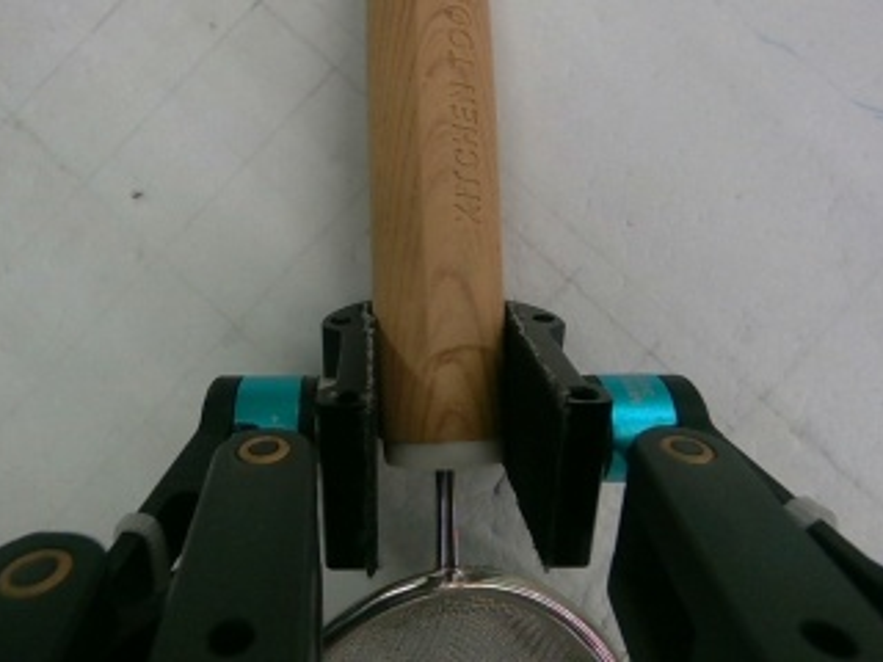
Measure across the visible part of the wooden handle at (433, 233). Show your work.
Real span ~ 1.8 cm
Opposite edges: (375, 235), (499, 232)
Span in the image = sqrt((499 - 375)**2 + (235 - 232)**2) = 124 px
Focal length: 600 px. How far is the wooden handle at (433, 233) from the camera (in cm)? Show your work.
Depth = focal length * real span / span in the image = 600 * 1.8 / 124 = 8.7 cm
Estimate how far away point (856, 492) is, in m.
0.105
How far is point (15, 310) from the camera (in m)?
0.110
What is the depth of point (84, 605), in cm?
4.8
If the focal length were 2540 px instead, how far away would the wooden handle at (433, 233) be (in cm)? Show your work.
Depth = focal length * real span / span in the image = 2540 * 1.8 / 124 = 36.9 cm
